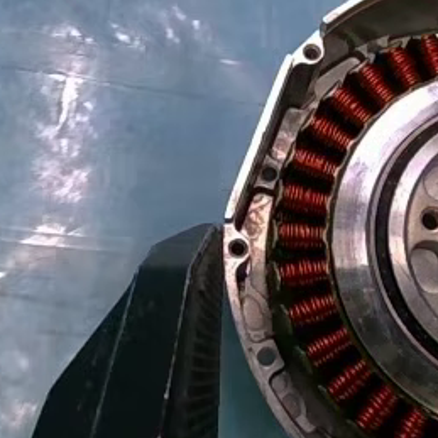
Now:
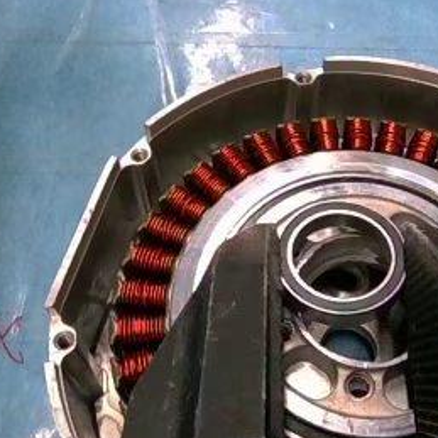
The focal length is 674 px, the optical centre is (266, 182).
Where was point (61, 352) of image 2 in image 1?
moved
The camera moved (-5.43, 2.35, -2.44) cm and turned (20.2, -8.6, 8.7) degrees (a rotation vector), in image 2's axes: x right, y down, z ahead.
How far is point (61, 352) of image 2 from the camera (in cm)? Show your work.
Same point in image 1: it moved, so can't triangulate
Depth ≈ 9.6 cm
